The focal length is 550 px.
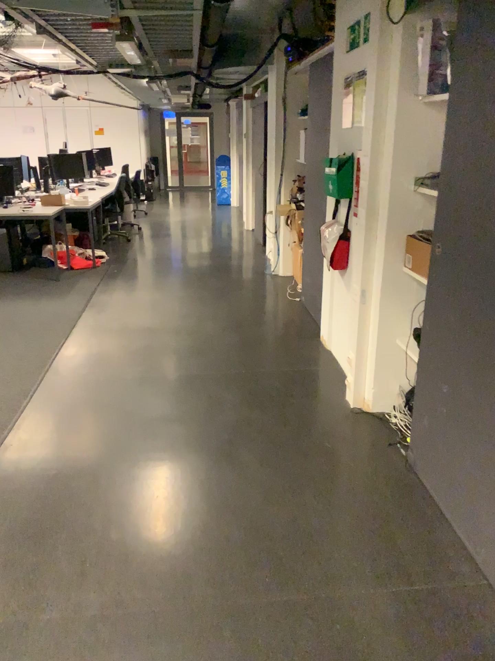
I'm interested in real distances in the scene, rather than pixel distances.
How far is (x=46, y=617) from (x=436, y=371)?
170cm

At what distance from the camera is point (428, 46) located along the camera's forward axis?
2.34 m

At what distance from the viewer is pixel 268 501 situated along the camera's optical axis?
93.2 inches

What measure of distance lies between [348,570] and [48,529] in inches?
46.4

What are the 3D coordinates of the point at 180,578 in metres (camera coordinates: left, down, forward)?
(0.24, 0.91, 1.95)

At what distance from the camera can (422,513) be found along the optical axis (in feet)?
7.47

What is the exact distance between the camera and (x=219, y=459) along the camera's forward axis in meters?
2.67

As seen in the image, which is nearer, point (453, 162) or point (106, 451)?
point (453, 162)

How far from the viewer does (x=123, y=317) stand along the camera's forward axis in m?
4.71

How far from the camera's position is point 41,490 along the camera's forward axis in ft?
7.99

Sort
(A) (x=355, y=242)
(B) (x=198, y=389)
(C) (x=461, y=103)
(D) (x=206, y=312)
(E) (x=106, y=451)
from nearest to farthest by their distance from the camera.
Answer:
(C) (x=461, y=103)
(E) (x=106, y=451)
(A) (x=355, y=242)
(B) (x=198, y=389)
(D) (x=206, y=312)

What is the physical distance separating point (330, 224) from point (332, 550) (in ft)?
7.12

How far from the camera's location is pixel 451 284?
84.2 inches

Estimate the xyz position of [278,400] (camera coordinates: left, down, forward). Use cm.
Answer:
(-19, 46, 327)

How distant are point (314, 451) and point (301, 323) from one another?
6.56 ft

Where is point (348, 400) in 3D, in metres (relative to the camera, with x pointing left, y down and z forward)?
(-0.60, 0.46, 3.26)

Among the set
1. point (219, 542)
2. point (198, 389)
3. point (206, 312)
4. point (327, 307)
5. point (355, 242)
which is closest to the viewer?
point (219, 542)

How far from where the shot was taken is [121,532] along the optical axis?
2178 millimetres

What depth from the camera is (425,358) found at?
91.7 inches

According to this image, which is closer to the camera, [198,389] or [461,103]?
[461,103]

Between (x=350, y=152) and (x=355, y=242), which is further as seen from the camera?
(x=350, y=152)

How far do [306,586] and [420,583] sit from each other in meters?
0.40

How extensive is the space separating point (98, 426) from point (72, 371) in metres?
0.81
